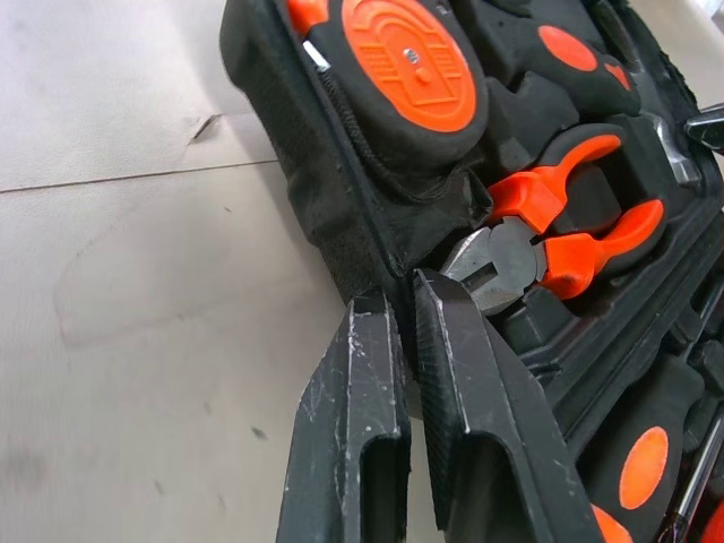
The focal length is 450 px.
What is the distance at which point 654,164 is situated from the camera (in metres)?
0.168

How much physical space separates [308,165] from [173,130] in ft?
0.164

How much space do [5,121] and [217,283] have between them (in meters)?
0.059

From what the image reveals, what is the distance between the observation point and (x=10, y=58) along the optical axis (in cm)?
10.5

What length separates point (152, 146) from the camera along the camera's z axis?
0.114 metres

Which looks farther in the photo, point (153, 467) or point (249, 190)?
point (249, 190)

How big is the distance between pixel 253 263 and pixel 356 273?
3.2 centimetres

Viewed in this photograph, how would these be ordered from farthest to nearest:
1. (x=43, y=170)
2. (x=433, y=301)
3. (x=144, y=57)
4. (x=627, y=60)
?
(x=627, y=60), (x=144, y=57), (x=43, y=170), (x=433, y=301)

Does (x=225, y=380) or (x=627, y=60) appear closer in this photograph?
(x=225, y=380)

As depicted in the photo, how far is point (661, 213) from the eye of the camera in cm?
16.2

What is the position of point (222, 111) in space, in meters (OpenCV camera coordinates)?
(-0.041, -0.046, 0.127)

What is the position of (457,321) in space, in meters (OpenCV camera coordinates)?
(0.015, 0.008, 0.071)

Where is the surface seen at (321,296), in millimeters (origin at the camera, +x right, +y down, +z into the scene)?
(-11, 7, 120)

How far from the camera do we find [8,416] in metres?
0.081

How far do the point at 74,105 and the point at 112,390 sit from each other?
71mm

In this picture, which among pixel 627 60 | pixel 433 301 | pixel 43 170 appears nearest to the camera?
pixel 433 301

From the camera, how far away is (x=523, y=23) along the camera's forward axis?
0.150m

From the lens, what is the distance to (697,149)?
0.201 m

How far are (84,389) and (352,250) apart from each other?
0.201ft

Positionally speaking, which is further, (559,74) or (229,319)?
(559,74)

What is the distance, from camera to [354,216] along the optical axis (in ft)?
0.292

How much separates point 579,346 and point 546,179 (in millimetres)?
47

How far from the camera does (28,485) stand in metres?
0.079
